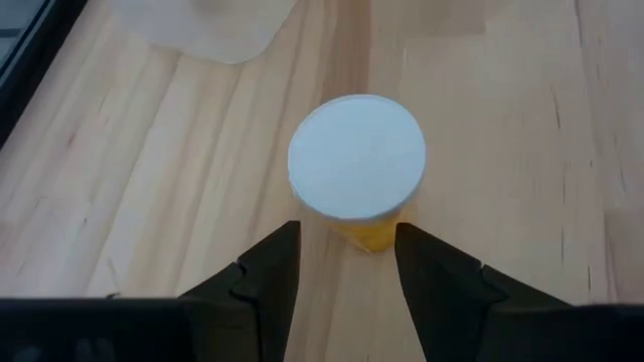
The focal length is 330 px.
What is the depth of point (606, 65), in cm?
16.8
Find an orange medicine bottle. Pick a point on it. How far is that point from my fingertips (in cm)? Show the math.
Where the fingertips would meet: pixel (354, 241), depth ≈ 11.0 cm
Orange medicine bottle: pixel (355, 166), depth ≈ 10.5 cm
Forward = object depth − fingertip depth = 10.5 − 11.0 = -0.5 cm
Right of the fingertips ≈ 0.0 cm
Down from the fingertips ≈ -2.5 cm
Straight-line distance = √(forward² + right² + down²) = √((-0.5)² + 0.0² + (-2.5)²) = 2.5 cm
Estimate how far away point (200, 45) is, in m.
0.24
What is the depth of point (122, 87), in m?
0.24
